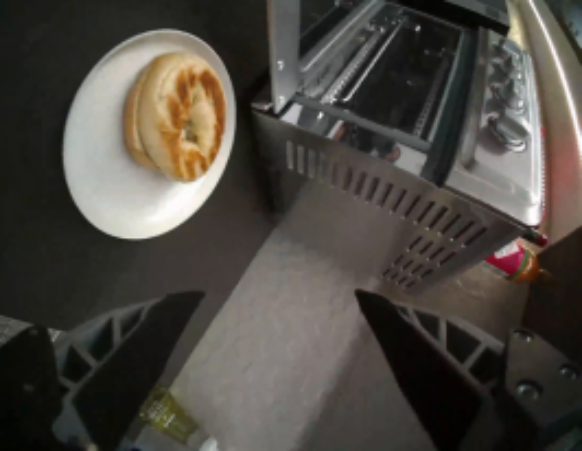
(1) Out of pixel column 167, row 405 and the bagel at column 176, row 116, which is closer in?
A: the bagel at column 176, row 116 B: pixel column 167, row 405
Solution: A
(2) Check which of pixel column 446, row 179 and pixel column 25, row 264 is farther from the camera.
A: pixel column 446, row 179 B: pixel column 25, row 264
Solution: A
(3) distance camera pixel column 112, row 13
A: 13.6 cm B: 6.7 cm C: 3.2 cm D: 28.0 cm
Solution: A
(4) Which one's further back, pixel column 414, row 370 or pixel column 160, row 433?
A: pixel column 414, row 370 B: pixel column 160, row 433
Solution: B
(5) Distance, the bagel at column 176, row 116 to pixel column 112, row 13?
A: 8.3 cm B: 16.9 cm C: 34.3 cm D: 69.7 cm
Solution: A
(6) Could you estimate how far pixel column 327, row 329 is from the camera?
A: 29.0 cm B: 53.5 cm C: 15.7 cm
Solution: B
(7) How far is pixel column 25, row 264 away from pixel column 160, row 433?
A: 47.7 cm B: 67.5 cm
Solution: A
